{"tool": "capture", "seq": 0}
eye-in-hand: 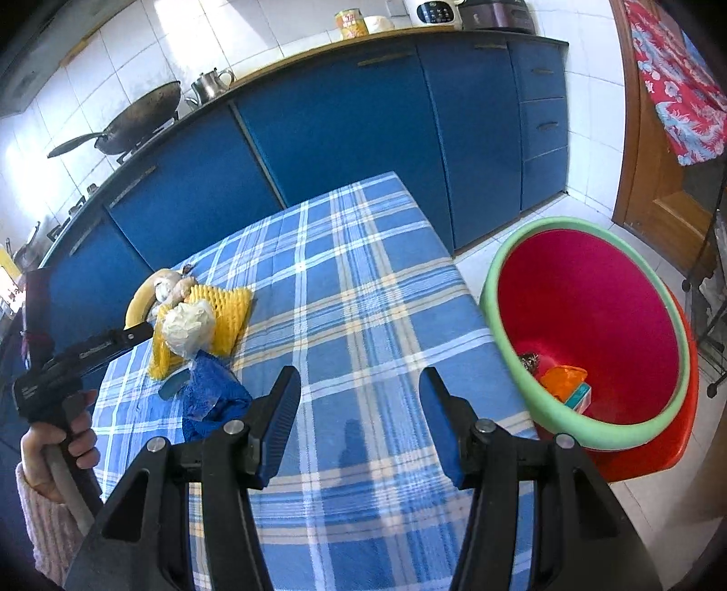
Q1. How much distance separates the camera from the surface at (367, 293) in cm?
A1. Maybe 24.8 centimeters.

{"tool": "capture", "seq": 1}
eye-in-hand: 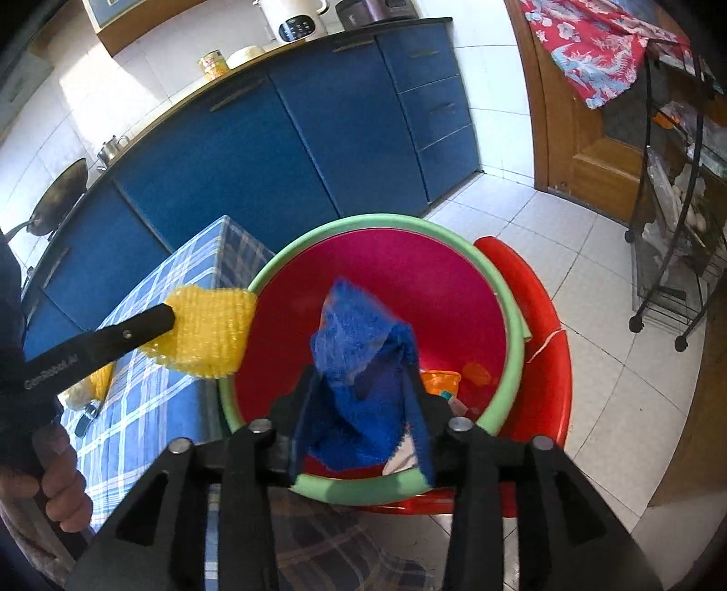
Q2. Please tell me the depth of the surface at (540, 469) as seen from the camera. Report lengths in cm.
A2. It's about 5.3 centimeters away.

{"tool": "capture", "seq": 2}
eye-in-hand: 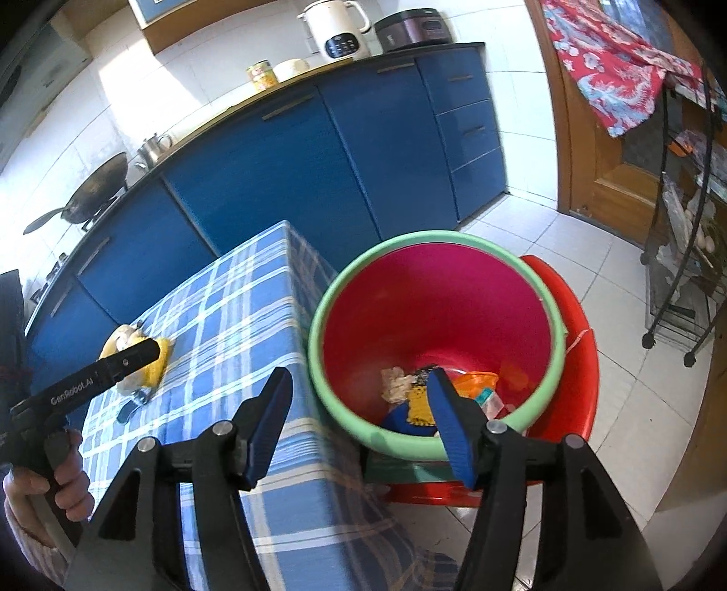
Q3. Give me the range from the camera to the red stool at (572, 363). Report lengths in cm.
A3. 20.9 centimeters, roughly.

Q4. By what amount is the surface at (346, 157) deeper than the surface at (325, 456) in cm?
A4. Around 57.0 centimeters, I think.

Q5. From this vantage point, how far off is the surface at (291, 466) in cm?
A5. That's 17.0 centimeters.

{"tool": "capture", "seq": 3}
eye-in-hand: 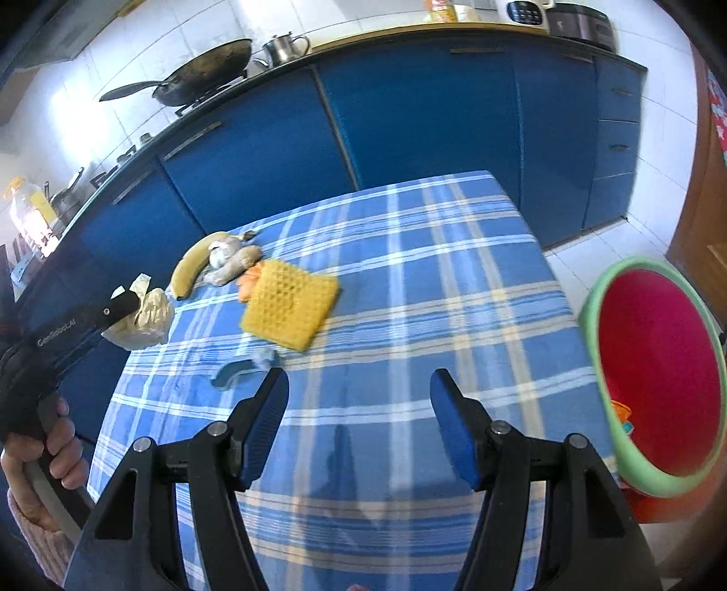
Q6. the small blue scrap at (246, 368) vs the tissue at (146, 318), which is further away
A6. I think the small blue scrap.

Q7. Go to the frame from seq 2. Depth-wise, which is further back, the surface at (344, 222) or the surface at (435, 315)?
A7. That's the surface at (344, 222).

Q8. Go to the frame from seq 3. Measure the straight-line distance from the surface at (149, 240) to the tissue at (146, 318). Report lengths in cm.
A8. Looks like 54.8 centimeters.

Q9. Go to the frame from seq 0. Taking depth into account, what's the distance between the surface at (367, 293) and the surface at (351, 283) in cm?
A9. roughly 2.3 centimeters

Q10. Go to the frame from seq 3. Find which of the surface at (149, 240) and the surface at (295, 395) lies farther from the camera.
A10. The surface at (149, 240) is further away.

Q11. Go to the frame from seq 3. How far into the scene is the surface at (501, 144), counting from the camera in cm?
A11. I'd say 57.7 centimeters.

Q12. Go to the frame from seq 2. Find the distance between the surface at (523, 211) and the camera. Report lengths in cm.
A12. That's 110.0 centimeters.

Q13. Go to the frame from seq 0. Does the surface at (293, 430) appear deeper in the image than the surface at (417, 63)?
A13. No

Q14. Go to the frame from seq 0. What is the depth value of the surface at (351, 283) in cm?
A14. Approximately 26.3 centimeters.

